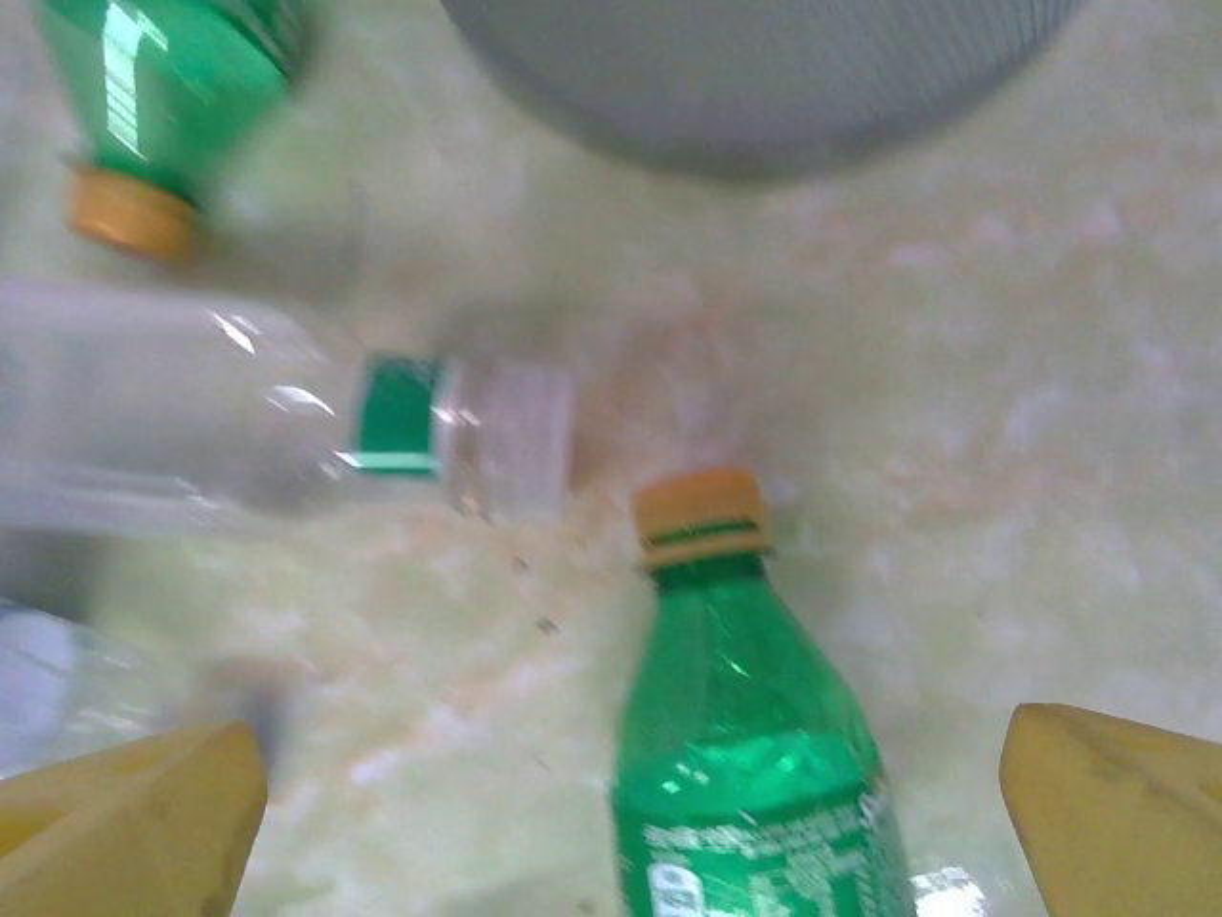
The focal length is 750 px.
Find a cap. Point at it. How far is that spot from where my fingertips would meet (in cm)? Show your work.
Where the fingertips would meet: at (630, 751), depth ≈ 9.3 cm
Cap: at (697, 514), depth ≈ 17.3 cm
Ahead = object depth − fingertip depth = 17.3 − 9.3 = 8.0 cm
Right of the fingertips ≈ 1.7 cm
Down from the fingertips ≈ -2.4 cm
Total distance = √(ahead² + right² + down²) = √(8.0² + 1.7² + (-2.4)²) = 8.5 cm
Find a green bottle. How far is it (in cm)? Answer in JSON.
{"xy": [749, 797], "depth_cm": 13.5}
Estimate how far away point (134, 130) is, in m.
0.201
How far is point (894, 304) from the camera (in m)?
0.206
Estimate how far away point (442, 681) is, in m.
0.202
